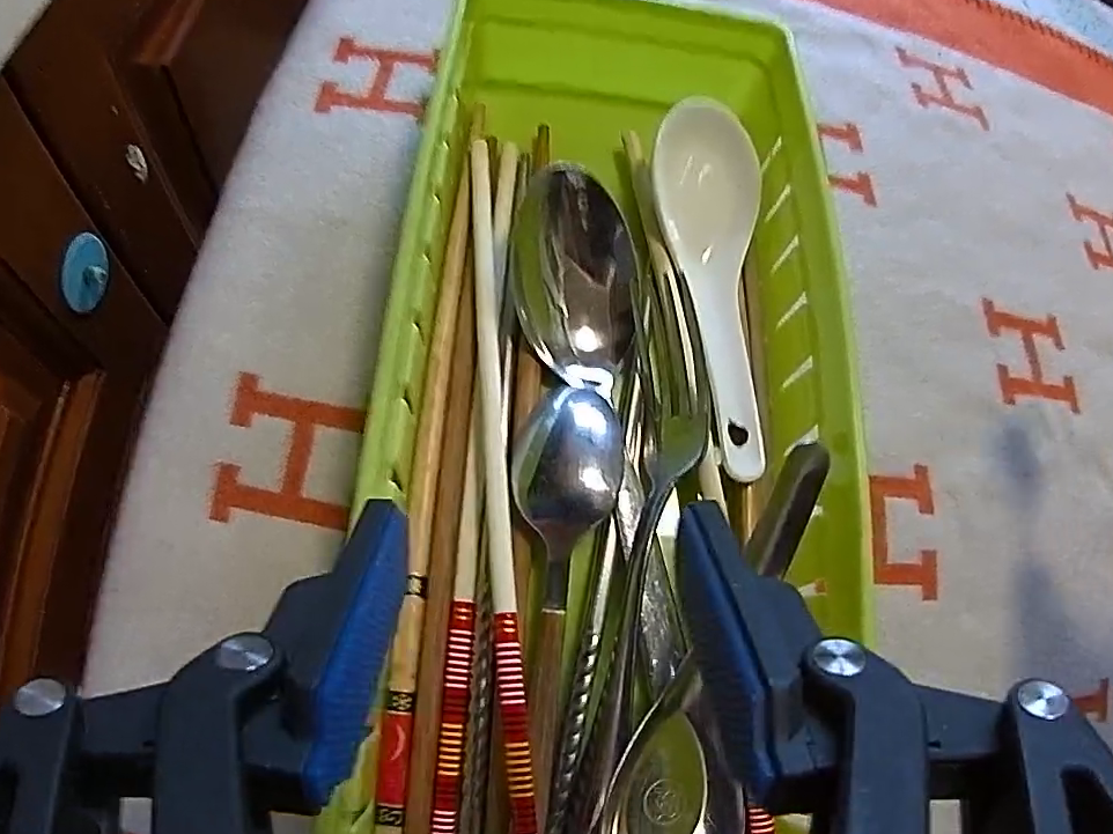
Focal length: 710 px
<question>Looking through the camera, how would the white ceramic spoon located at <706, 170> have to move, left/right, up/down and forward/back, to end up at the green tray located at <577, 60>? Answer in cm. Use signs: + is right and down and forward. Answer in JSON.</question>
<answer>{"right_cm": -4.0, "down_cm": -4.8, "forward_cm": 2.7}</answer>
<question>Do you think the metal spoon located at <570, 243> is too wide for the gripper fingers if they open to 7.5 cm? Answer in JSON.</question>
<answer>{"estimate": false}</answer>
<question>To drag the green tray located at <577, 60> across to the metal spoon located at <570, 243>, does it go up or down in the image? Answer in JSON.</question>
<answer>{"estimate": "down"}</answer>
